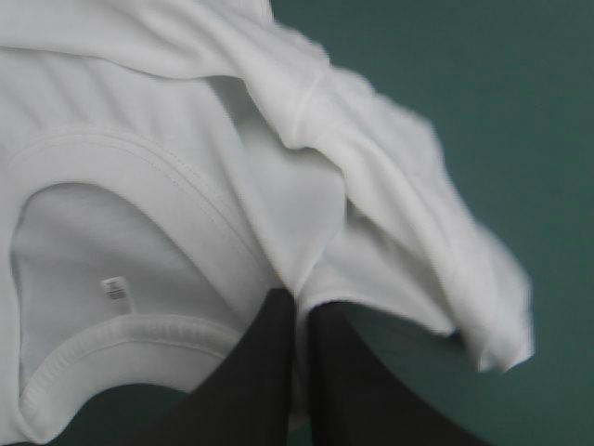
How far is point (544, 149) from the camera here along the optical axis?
0.850 feet

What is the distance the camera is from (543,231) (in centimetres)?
25.8

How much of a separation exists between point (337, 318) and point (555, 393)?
21.9cm

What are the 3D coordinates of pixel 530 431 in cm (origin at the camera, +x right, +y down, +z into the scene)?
(12.9, 12.6, 25.3)

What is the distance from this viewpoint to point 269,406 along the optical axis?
7.1 cm

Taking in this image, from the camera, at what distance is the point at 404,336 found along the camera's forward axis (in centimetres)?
25.5

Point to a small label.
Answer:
[116,288]

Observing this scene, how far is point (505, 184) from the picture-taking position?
25.9 centimetres

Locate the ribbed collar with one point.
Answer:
(120, 334)

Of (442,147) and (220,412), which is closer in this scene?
(220,412)

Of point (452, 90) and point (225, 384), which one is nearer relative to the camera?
point (225, 384)

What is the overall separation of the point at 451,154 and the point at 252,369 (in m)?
0.209

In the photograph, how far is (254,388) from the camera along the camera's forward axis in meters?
0.074

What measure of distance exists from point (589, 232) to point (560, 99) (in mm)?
76

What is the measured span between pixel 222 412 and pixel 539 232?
0.790 ft

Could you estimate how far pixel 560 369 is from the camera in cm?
25.5

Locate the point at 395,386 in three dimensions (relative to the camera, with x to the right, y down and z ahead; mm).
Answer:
(16, 31, 76)

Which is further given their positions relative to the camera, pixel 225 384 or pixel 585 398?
pixel 585 398

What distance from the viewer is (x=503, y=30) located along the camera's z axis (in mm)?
260
